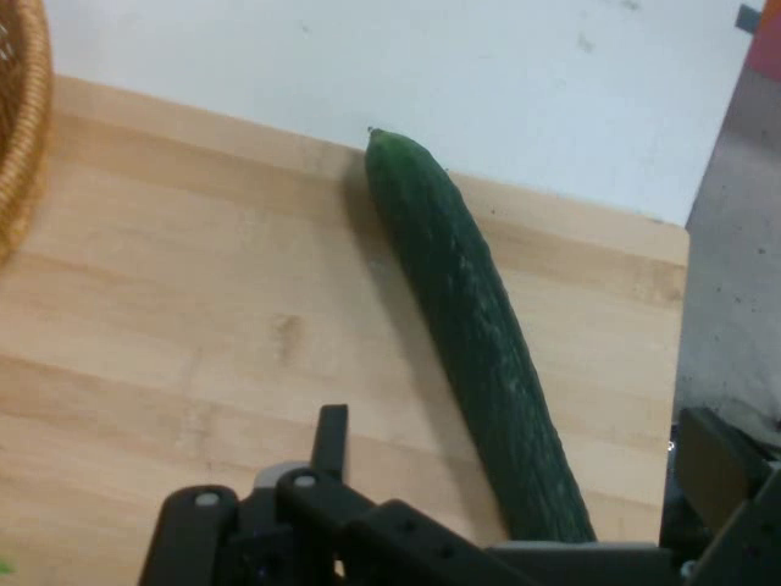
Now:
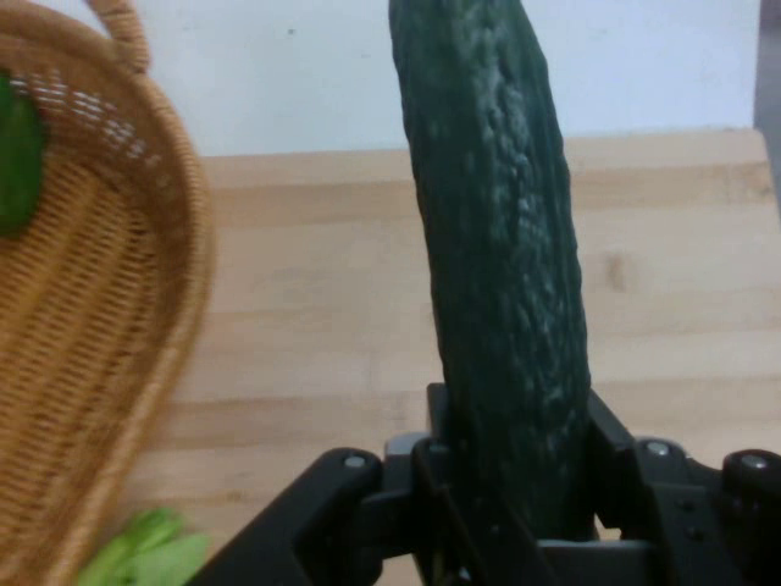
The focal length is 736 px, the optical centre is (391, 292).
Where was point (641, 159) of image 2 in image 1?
[556, 225]
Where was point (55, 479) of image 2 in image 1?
out of view
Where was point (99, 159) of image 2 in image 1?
out of view
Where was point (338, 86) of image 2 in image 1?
[258, 48]
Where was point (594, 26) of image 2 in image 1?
[552, 71]
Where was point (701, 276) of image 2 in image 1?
[580, 369]
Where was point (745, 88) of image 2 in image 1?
[687, 183]
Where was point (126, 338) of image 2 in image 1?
out of view
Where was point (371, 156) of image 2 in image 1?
[268, 135]
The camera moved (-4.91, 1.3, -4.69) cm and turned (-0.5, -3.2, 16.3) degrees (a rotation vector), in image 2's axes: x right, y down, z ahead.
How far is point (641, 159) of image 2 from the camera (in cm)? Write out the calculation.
Same point in image 1: (556, 225)
Lens distortion: small
Corrected for the turn = (556, 225) rotated by (0.5, 3.2, -16.3) degrees = (573, 168)
Parallax in x = 573 - 641 = -68 px
Pixels from centre = 573 - 391 = 182 px
Depth = (focal length × move right - pixels from centre × move ahead) / parallax = (736 × (-4.91) - 182 × (-4.69)) / (-68) = (-3613.76 - (-853.58)) / (-68) = -2760.18 / (-68) = 40.6 cm
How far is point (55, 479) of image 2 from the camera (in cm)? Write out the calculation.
Same point in image 1: out of view, so can't triangulate
Depth by eye ≈ 37.1 cm
